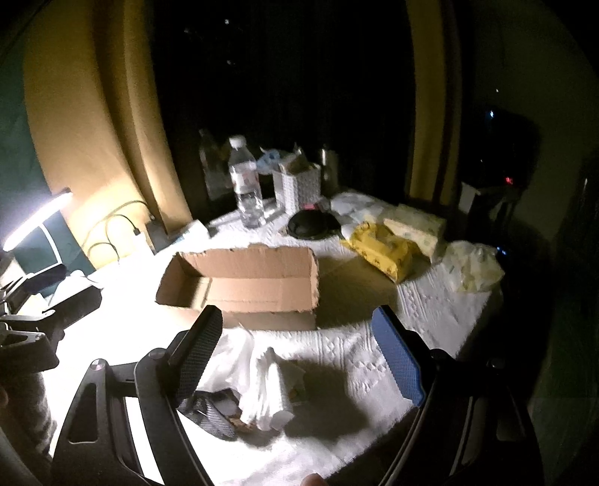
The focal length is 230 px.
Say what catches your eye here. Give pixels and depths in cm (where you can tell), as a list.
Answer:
- empty cardboard box (243,284): 41.4 cm
- lit desk lamp (34,221)
- crumpled white cloth (270,385): 22.4 cm
- tissue pack (416,228): 40.7 cm
- plastic bag (472,269): 34.4 cm
- white mesh holder (298,185)

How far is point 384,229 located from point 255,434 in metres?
0.419

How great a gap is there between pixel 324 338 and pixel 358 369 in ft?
0.237

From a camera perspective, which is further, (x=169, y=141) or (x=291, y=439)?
(x=169, y=141)

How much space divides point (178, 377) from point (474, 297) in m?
0.479

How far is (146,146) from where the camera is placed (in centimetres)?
34.9

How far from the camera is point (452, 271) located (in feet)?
1.198

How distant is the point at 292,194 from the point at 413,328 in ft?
1.316

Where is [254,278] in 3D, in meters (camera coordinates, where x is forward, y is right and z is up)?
(0.424, -0.078, -0.064)

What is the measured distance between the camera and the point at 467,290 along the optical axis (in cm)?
34.4

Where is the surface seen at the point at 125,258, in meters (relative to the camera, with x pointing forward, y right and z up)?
(0.469, -0.433, -0.038)

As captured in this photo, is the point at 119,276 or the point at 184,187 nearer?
the point at 119,276

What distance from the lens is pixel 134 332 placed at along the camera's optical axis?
32.2 centimetres

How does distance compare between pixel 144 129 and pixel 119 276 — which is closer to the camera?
pixel 144 129

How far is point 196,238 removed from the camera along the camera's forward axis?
51.0cm

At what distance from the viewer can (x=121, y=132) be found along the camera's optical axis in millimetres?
314

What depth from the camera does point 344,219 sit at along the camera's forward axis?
54.1cm

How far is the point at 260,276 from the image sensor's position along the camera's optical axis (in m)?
0.421
